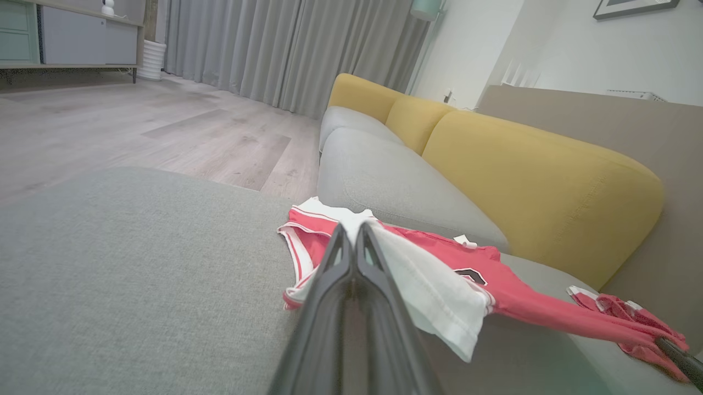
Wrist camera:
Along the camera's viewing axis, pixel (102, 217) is thirty centimetres out.
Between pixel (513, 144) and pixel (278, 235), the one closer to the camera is pixel (278, 235).
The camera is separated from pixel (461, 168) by one hundred twenty-five centimetres.
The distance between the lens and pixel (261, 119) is two hundred sixty-three centimetres.
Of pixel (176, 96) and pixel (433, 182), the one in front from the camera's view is pixel (433, 182).
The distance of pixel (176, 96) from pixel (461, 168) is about two hundred fifty-two centimetres.
